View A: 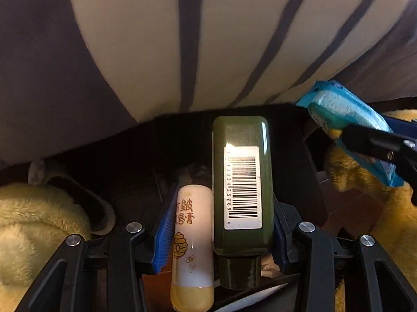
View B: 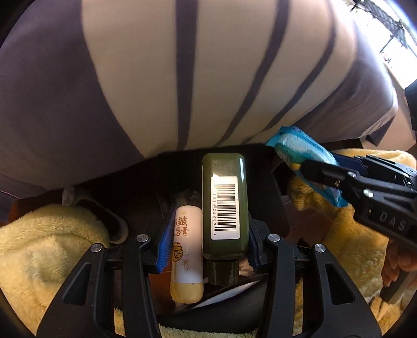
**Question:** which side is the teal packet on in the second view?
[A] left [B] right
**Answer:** B

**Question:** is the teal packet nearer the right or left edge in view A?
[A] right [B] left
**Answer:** A

